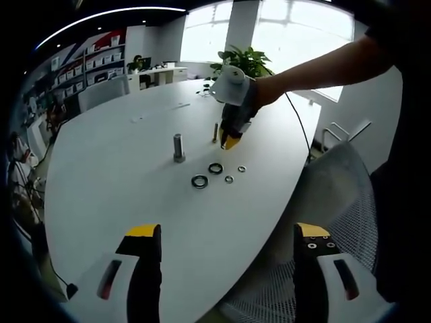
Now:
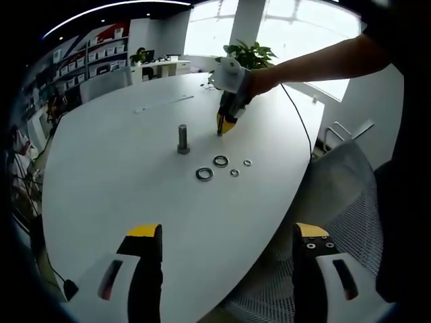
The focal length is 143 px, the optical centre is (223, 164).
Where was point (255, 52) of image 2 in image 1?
[249, 57]
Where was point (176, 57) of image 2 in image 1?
[173, 64]
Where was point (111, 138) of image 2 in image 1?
[110, 148]
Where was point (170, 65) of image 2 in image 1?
[167, 72]
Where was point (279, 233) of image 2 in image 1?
[274, 237]
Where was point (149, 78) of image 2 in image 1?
[147, 86]
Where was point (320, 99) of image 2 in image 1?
[316, 100]
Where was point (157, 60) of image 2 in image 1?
[154, 68]
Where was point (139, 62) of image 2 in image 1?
[136, 69]
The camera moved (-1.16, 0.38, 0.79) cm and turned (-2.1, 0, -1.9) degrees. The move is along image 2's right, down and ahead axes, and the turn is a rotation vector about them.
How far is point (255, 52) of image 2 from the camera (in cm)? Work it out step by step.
Match in image 1: (249, 57)
Lens distortion: too large to triangulate
Depth ≈ 67.4 cm
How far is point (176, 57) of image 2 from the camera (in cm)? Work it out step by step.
Match in image 1: (173, 64)
Lens distortion: too large to triangulate
Depth ≈ 269.6 cm
